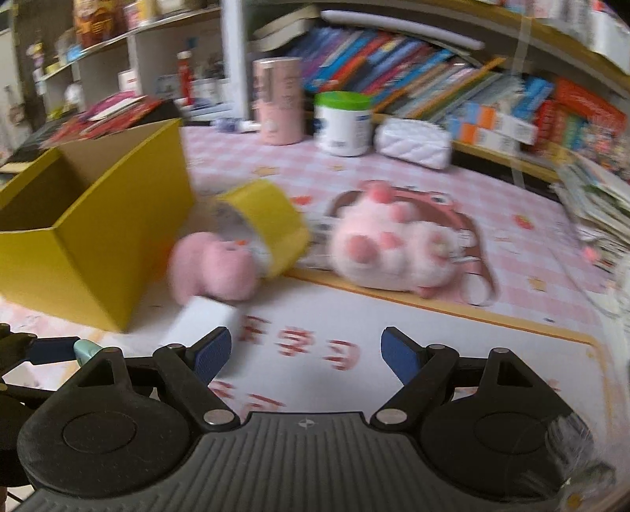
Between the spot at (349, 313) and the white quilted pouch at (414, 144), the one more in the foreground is the spot at (349, 313).
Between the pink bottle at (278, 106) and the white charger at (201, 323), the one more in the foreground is the white charger.
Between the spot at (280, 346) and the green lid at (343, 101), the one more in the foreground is the spot at (280, 346).
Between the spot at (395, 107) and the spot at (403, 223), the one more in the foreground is the spot at (403, 223).
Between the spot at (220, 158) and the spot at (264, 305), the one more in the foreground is the spot at (264, 305).
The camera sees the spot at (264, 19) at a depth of 48.2 cm.
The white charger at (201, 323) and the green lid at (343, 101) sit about 38.8 cm from each other.
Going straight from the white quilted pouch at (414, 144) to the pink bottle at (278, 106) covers 23.6 cm.
